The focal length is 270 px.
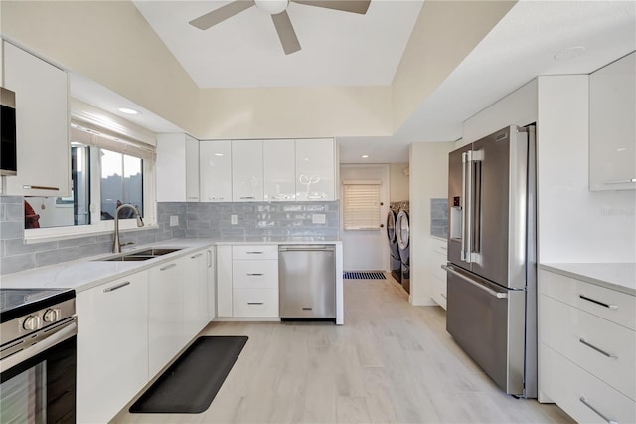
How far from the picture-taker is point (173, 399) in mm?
1809

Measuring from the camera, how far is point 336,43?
2420mm

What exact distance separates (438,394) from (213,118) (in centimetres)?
340

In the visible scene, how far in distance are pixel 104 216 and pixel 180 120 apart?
3.74 feet

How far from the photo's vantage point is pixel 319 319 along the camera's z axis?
3.04 meters

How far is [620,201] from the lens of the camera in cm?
168

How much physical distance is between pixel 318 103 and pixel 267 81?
24.3 inches

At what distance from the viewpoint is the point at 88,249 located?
2.05 meters

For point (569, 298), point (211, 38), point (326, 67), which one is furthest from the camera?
point (326, 67)

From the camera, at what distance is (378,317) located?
3113 mm

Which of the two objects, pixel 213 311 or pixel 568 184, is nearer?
pixel 568 184

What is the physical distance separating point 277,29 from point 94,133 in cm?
166

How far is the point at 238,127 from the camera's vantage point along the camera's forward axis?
3223 mm

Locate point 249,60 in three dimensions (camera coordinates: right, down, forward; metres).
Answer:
(-0.67, -1.49, 2.68)

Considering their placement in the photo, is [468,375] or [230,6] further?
[468,375]

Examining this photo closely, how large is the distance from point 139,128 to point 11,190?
156 cm

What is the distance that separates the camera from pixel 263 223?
139 inches

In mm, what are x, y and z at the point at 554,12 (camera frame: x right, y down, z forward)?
(977, -825, 1127)

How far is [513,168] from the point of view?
1.74 m

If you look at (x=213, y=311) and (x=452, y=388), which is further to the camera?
(x=213, y=311)

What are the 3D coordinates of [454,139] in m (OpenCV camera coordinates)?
(1.68, -0.89, 3.35)

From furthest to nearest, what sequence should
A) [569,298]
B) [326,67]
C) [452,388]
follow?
[326,67]
[452,388]
[569,298]

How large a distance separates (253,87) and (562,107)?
9.34 ft
